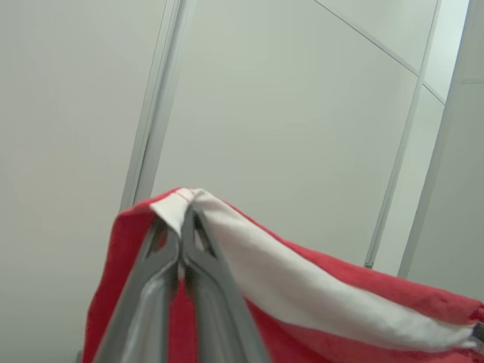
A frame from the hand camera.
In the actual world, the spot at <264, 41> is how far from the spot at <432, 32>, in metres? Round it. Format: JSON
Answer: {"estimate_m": 0.78}
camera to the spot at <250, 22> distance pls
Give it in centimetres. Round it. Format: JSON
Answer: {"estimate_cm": 80}
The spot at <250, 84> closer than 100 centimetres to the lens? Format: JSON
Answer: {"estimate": true}
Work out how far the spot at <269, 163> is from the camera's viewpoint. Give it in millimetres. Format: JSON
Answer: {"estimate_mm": 912}
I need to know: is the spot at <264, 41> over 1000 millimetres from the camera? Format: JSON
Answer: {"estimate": false}
